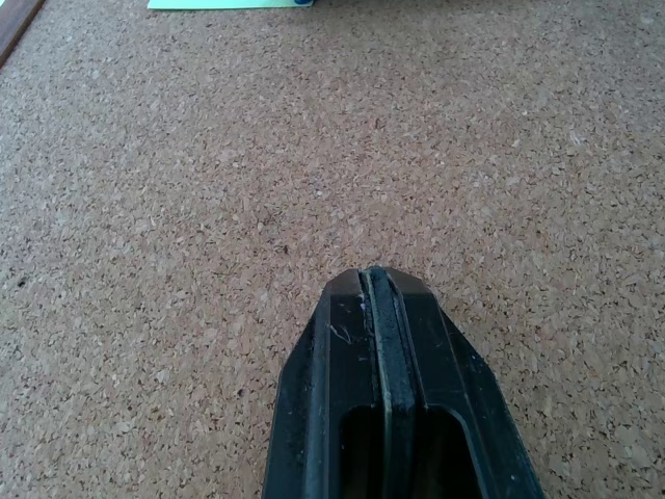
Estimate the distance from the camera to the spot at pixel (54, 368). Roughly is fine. It's about 109 millimeters away.
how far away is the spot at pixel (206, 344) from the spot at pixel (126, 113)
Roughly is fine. I get 94 millimeters.
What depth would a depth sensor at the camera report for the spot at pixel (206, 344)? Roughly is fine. That's 107 millimeters.
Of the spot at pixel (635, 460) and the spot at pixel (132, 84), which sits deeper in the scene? The spot at pixel (132, 84), by depth.
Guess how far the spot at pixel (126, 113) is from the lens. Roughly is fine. That's 148 millimeters.
